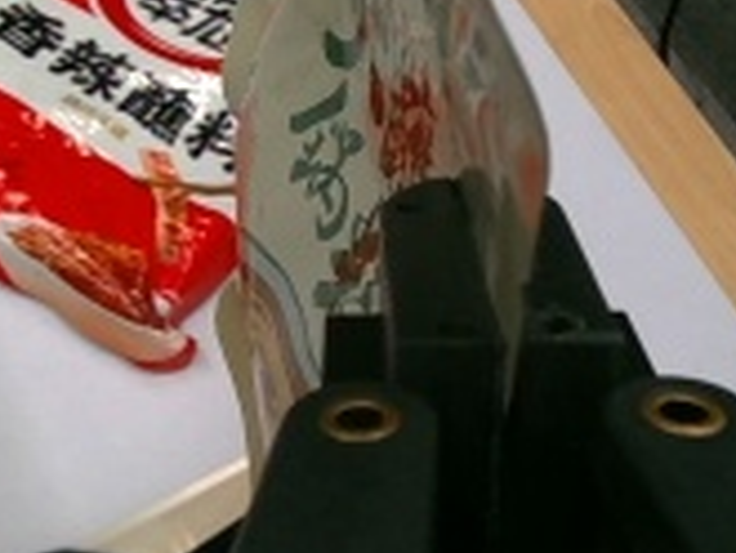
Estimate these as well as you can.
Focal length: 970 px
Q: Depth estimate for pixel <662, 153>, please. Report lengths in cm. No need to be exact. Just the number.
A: 45
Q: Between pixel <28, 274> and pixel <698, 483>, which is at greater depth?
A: pixel <28, 274>
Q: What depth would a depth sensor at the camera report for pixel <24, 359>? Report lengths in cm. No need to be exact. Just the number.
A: 32
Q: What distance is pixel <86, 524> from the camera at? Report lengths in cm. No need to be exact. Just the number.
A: 30
